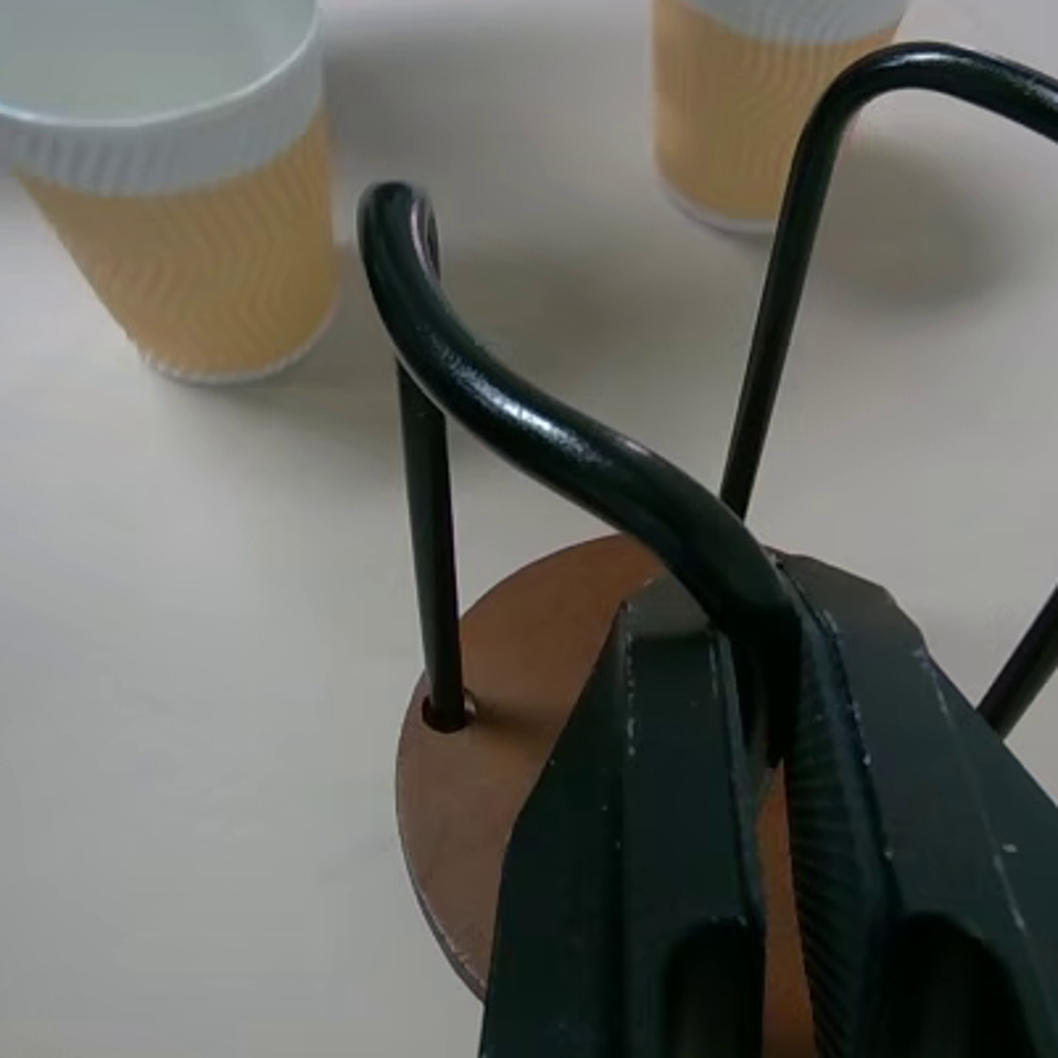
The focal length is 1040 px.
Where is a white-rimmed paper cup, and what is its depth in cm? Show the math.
Location: (130, 62)
Edge pixels: (49, 219), (314, 28)
Apparent span = sqrt((314 - 49)**2 + (219 - 28)**2) = 327 px
Physical span ~ 7.1 cm
Depth = focal length * physical span / apparent span = 1040 * 7.1 / 327 = 22.6 cm
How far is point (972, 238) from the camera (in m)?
0.312
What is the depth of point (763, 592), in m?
0.078
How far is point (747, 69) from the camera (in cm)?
26.3
